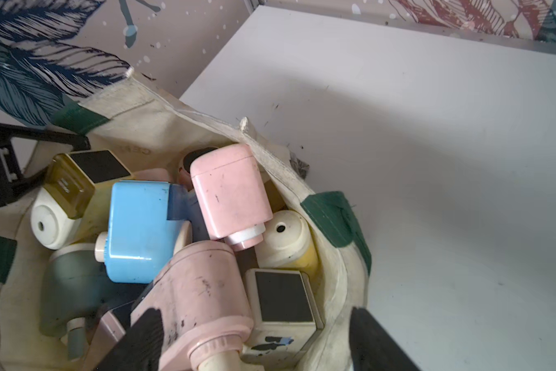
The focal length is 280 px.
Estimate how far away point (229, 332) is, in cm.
15.6
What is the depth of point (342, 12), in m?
0.569
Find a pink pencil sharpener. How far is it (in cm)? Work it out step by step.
Location: (226, 175)
Opposite edges: (200, 208), (264, 188)
Span in pixels = √((264 - 200)² + (208 - 188)²) = 67 px
Actual span ≈ 4.6 cm
Depth = focal length · actual span / span in pixels = 280 · 4.6 / 67 = 19.2 cm
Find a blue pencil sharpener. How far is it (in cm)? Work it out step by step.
Location: (149, 228)
Opposite edges: (108, 230), (191, 234)
Span in pixels = √((191 - 108)² + (234 - 230)²) = 83 px
Actual span ≈ 6.9 cm
Depth = focal length · actual span / span in pixels = 280 · 6.9 / 83 = 23.3 cm
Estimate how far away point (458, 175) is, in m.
0.329
